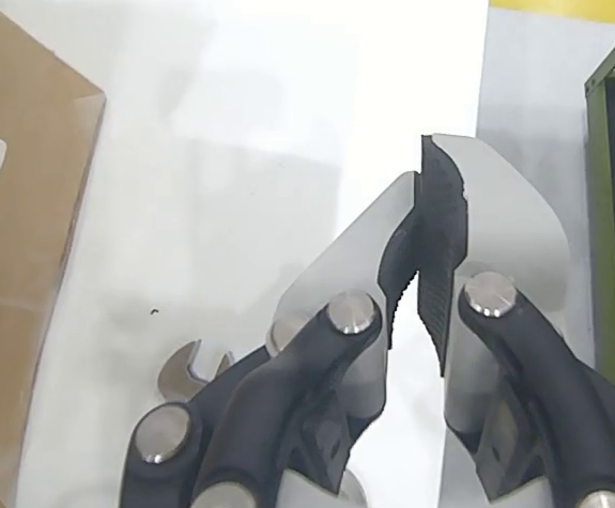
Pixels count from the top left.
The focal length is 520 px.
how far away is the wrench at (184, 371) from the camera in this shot approximately 29.8 cm
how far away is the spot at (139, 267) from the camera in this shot approximately 31.4 cm
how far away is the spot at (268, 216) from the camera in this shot approximately 30.4 cm
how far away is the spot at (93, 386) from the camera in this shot approximately 31.2 cm
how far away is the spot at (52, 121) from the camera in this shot approximately 29.3 cm
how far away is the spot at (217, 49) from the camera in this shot approximately 32.0 cm
